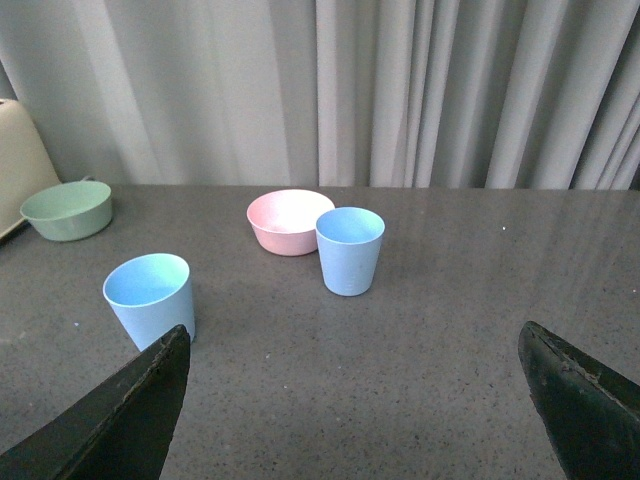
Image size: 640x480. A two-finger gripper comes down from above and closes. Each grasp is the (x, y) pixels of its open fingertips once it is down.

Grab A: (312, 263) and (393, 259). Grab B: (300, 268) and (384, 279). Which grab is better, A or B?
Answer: A

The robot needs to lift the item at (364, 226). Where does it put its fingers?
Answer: [[309, 243], [388, 246]]

